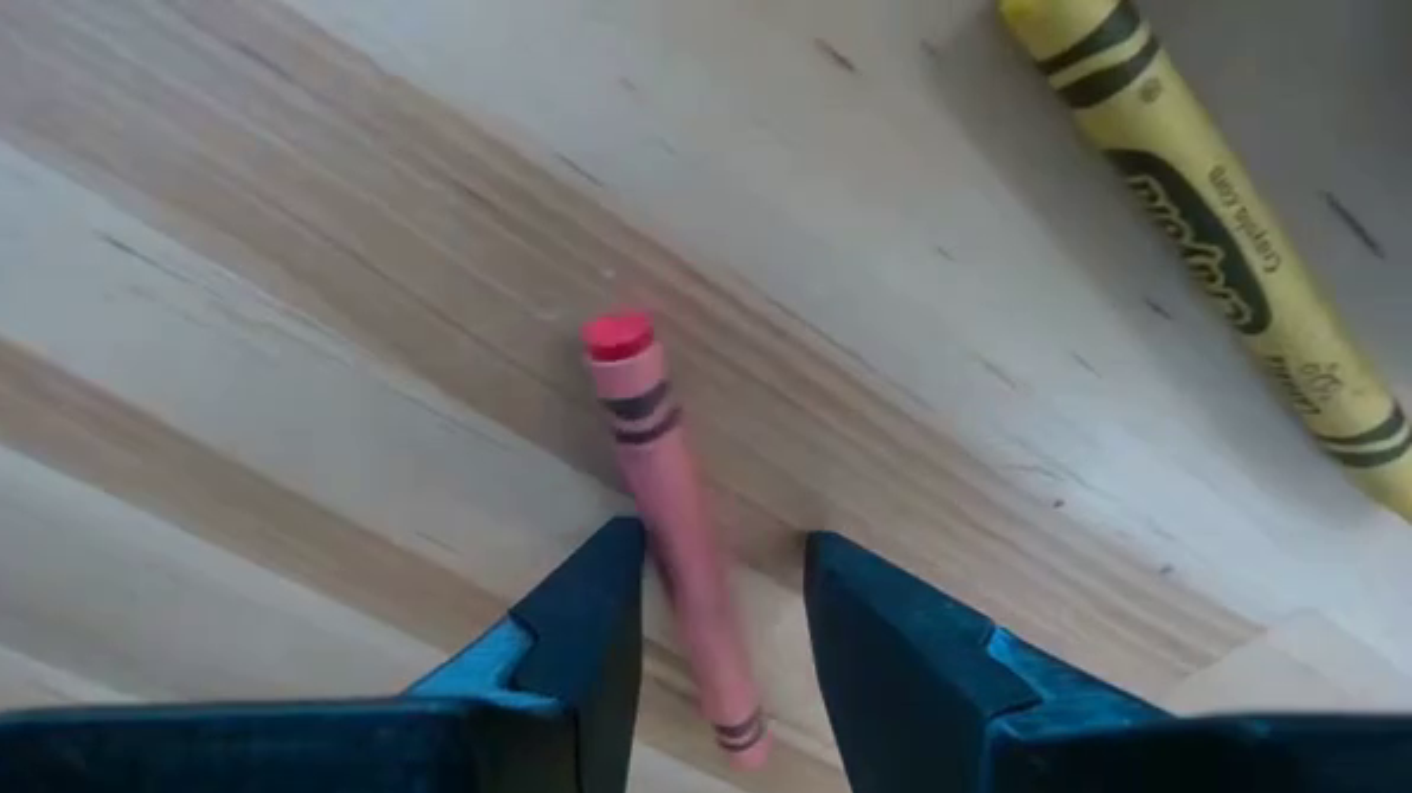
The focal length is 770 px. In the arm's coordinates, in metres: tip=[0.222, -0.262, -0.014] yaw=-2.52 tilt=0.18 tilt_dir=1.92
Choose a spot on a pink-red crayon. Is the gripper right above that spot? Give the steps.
Pink-red crayon: pixel (666, 507)
Where the gripper would land: (743, 557)
Error right in the picture ≈ -0.010 m
Error up in the picture ≈ 0.017 m
Picture right, in the arm's axes = (cos(yaw), sin(yaw)) = (cos(-2.52), sin(-2.52)) = (-0.813, -0.582)
Picture up, in the arm's axes = (-sin(yaw), cos(yaw)) = (0.582, -0.813)
Move = error right × picture right + error up × picture up = -0.010 × (-0.813, -0.582) + 0.017 × (0.582, -0.813) = (0.018, -0.008) m
Target = tip + move = (0.222, -0.262) + (0.018, -0.008) = (0.240, -0.270) m
Distance to move = √(0.018² + (-0.008)²) = 0.01970 m
Lined up (within 0.02 m)? 0.01970 < 0.02, so yes
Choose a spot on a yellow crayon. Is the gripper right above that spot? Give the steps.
Yellow crayon: pixel (1211, 216)
Where the gripper would land: (743, 557)
Error right in the picture ≈ 0.041 m
Error up in the picture ≈ 0.053 m
Picture right, in the arm's axes = (cos(yaw), sin(yaw)) = (cos(-2.52), sin(-2.52)) = (-0.813, -0.582)
Picture up, in the arm's axes = (-sin(yaw), cos(yaw)) = (0.582, -0.813)
Move = error right × picture right + error up × picture up = 0.041 × (-0.813, -0.582) + 0.053 × (0.582, -0.813) = (-0.002, -0.067) m
Target = tip + move = (0.222, -0.262) + (-0.002, -0.067) = (0.220, -0.329) m
Distance to move = √((-0.002)² + (-0.067)²) = 0.067 m
Lined up (within 0.02 m)? 0.067 ≥ 0.02, so no
